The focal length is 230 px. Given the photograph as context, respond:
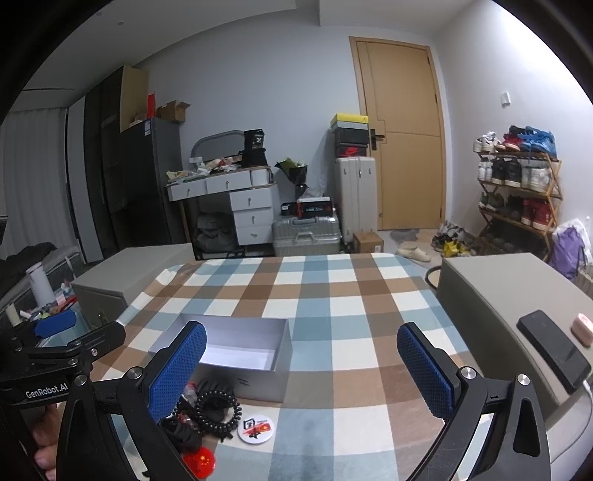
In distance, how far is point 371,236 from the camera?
1.61 m

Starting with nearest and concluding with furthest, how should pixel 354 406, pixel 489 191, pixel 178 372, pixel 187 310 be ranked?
pixel 178 372 → pixel 354 406 → pixel 187 310 → pixel 489 191

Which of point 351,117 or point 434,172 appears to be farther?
point 434,172

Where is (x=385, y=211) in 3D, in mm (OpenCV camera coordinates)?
(836, -466, 2193)

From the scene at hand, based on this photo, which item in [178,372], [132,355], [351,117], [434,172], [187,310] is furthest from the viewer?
[434,172]

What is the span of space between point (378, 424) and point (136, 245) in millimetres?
2588

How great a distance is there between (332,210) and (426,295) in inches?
46.37

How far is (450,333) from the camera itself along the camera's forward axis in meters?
0.31

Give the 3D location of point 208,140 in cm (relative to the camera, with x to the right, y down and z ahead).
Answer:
(-94.1, -115.5, 191.3)

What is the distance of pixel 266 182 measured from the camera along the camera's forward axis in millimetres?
1755

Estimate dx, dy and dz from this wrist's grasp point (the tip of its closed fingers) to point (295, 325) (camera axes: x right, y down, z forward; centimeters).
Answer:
(-1.3, 8.1, 25.4)

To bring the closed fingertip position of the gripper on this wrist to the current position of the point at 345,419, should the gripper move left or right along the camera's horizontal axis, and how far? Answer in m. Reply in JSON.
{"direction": "right", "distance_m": 0.048}

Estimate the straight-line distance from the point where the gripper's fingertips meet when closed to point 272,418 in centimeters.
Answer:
17.9

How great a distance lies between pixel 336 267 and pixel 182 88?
2.60 m

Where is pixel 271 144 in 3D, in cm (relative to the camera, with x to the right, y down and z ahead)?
(-29.7, -107.0, 197.6)

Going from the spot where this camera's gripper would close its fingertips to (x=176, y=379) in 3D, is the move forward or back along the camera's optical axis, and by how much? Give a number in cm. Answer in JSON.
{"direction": "back", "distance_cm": 5.7}

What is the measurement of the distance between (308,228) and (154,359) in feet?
4.95

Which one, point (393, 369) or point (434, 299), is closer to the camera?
point (393, 369)

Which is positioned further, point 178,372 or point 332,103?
point 332,103

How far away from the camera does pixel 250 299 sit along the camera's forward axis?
0.47 metres

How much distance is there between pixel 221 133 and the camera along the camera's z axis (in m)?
1.93

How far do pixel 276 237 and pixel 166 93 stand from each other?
2.20 meters

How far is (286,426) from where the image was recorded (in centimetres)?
20.6

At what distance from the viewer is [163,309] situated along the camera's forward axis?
0.45 m

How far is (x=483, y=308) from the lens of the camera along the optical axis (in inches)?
11.43

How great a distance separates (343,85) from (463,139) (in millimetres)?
1267

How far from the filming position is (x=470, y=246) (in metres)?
1.49
